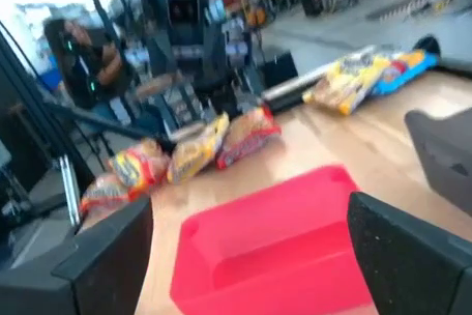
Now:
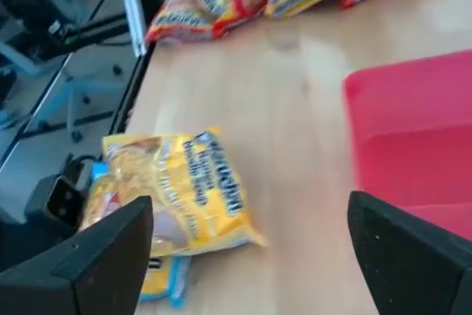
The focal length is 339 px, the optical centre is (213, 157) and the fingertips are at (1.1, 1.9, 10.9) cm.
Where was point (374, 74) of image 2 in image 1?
[207, 214]
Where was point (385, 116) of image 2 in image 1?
[222, 244]
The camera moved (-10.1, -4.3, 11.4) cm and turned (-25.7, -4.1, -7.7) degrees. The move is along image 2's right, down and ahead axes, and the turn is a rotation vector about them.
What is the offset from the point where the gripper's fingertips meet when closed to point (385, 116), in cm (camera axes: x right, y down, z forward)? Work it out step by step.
In image 1: (222, 244)
Lens distortion: small
With the camera's turn undone = (222, 244) rotated by (25.7, 4.1, 7.7) degrees = (245, 92)
Parallax in x = 245 − 385 = -140 px
Pixels from centre = 245 − 213 = 32 px
Depth = (focal length × move right − pixels from centre × move ahead) ÷ parallax = (339 × (-10.1) − 32 × 11.4) ÷ (-140) = (-3423.9 − 364.8) ÷ (-140) = -3788.7 ÷ (-140) = 27.1 cm
Right of the camera = (x − centre x) × depth ÷ focal length = (385 − 213) × 27.1 ÷ 339 = 13.7 cm
Down from the camera = (y − centre y) × depth ÷ focal length = (116 − 157) × 27.1 ÷ 339 = -3.3 cm
From the fingertips = (right, down, depth) − fingertips = (13.7, -3.3, 27.1) − (1.1, 1.9, 10.9) = (12.6, -5.2, 16.2) cm
Would the fingertips close on that exact spot? no
